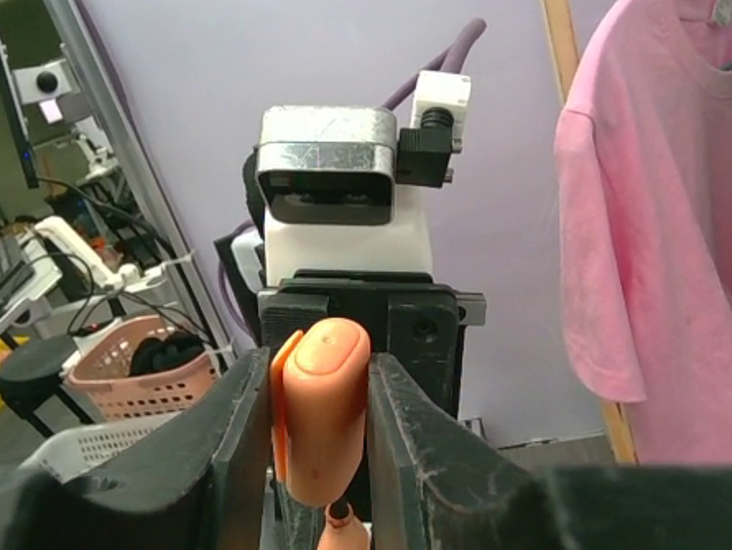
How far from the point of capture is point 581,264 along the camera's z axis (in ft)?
1.466

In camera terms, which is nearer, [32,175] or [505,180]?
[32,175]

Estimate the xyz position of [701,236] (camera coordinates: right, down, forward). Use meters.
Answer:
(0.249, -0.029, 0.494)

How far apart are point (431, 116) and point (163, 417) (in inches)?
31.88

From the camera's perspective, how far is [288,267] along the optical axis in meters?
0.231

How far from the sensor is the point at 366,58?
0.679 metres

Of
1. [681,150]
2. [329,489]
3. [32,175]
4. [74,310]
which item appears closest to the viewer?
[329,489]

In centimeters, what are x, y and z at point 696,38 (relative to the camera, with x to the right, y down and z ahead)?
(25.9, -18.5, 52.2)

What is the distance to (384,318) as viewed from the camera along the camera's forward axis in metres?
0.220

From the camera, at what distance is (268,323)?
0.209 meters

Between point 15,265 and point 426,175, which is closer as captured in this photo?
point 426,175

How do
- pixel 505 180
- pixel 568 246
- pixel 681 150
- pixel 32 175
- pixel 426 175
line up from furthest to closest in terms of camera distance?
pixel 505 180 > pixel 32 175 > pixel 681 150 > pixel 568 246 > pixel 426 175

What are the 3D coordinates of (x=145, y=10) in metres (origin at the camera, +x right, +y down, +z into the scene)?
(-0.237, -0.283, 0.681)

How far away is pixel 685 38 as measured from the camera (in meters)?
0.483

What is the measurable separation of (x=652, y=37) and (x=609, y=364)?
0.755 ft

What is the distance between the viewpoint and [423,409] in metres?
0.104

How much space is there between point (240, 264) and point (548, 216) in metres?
0.355

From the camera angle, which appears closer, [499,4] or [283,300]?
[283,300]

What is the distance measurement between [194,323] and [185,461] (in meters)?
0.749

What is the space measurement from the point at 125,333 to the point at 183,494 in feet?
3.706

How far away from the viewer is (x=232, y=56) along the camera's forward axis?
2.274ft

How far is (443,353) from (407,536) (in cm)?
13.7

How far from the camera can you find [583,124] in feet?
1.395
